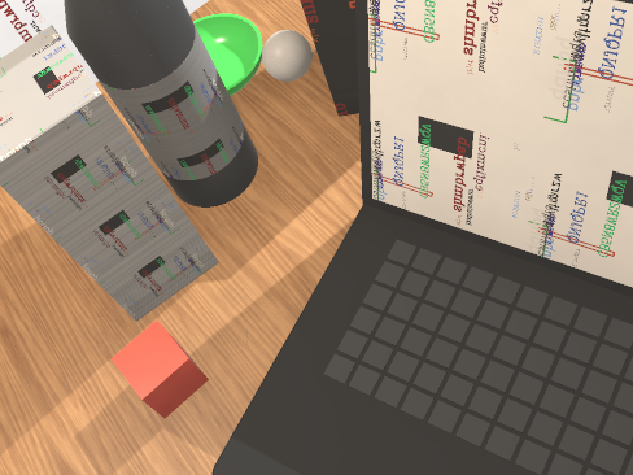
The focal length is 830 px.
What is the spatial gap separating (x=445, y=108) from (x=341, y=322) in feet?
0.53

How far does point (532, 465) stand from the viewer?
19.65 inches

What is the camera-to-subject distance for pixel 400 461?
1.700 ft

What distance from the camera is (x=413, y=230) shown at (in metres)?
0.60

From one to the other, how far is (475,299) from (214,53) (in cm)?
34.0

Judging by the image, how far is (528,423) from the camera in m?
0.51

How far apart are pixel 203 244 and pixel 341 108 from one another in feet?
0.54

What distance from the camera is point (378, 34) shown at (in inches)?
20.04

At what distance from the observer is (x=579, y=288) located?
1.796 ft

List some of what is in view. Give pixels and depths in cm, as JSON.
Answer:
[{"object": "bottle", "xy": [138, 38], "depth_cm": 50.3}, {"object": "box", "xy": [81, 173], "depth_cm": 49.1}, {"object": "laptop", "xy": [553, 297], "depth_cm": 54.7}, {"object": "ball", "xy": [287, 55], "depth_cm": 67.5}]

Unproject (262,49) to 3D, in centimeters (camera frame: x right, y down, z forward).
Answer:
(-4.5, -15.8, 69.3)

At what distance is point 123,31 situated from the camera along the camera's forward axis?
0.50m

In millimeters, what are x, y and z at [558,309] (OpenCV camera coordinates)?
(156, 46, 542)

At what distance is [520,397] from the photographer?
520 millimetres
